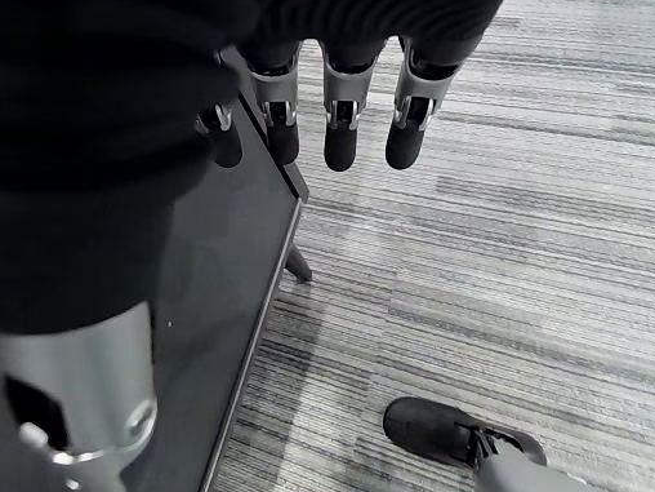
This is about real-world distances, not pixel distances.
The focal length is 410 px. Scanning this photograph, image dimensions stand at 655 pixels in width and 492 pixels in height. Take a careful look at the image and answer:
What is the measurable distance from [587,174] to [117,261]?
26.76 inches

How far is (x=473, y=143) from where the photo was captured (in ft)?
2.125

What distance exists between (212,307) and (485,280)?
0.418m

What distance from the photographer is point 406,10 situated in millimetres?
72

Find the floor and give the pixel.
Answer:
(561, 249)

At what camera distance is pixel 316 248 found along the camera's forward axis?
2.064 feet

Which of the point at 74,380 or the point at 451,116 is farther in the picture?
the point at 451,116

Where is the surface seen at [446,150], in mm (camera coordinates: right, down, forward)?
(187, -150, 652)

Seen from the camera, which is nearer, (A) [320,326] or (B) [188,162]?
(B) [188,162]

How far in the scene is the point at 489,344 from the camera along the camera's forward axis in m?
0.540

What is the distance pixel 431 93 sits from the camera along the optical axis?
0.135 metres

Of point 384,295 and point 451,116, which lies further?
point 451,116

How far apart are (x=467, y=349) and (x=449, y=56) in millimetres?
509

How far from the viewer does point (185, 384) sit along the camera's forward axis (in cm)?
26.0

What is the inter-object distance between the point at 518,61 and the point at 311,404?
2.066 ft

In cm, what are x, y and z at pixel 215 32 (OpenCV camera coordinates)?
(-1.5, -2.9, 5.6)

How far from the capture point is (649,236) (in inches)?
21.87

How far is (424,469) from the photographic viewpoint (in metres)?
0.504
